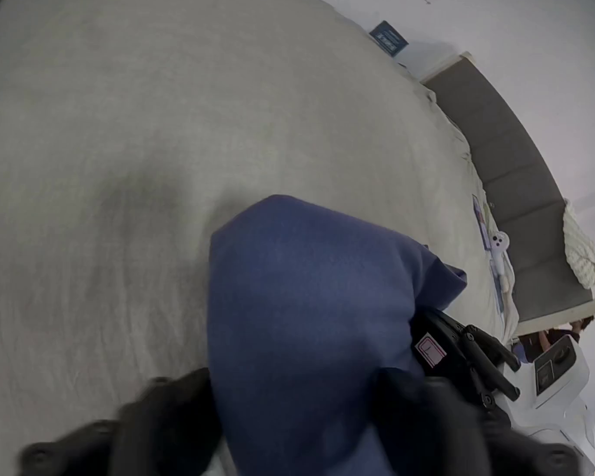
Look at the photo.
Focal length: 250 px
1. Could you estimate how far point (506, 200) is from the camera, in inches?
Its depth is about 24.8 in.
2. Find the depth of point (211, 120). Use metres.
0.136 m or so.
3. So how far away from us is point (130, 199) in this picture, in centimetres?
Looks like 9.3 cm.
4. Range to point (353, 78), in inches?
About 12.9 in from the camera.
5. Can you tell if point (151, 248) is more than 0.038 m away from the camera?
yes
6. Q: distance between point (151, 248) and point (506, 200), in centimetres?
Just about 94.4 cm.
